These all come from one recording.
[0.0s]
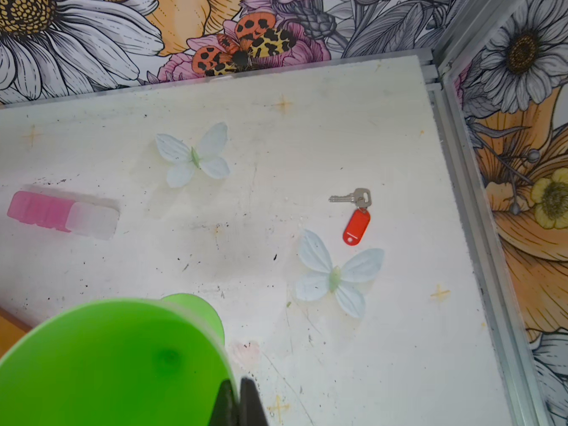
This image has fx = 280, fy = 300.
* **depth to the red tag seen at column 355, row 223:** 0.379 m
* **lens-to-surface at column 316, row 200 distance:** 0.385 m
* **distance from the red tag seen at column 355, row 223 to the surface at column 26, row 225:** 0.447 m
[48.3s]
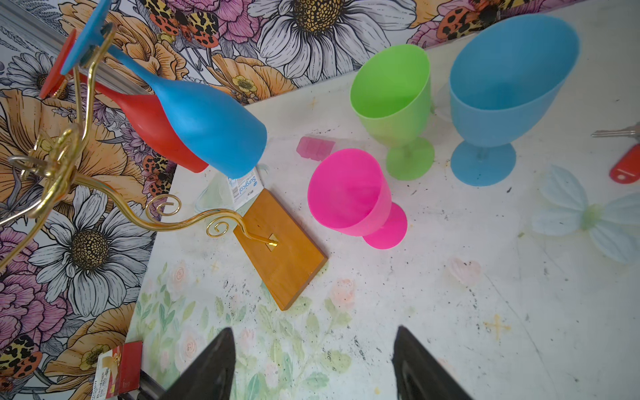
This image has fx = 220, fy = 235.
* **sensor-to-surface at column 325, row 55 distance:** 0.485 m
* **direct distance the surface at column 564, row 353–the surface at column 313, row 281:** 0.316 m
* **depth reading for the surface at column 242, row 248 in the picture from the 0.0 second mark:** 0.359 m
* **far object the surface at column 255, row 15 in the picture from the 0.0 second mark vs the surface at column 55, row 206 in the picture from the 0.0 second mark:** The surface at column 255, row 15 in the picture from the 0.0 second mark
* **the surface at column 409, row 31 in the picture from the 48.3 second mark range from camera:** 0.411 m
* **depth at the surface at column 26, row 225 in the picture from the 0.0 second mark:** 0.341 m
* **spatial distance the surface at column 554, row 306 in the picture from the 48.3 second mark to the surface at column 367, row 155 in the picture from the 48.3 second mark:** 0.264 m
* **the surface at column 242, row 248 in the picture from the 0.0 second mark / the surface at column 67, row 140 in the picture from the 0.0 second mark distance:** 0.300 m
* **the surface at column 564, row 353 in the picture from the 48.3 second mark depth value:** 0.238 m
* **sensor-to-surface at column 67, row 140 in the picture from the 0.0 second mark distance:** 0.378 m
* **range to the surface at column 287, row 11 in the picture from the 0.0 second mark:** 0.396 m
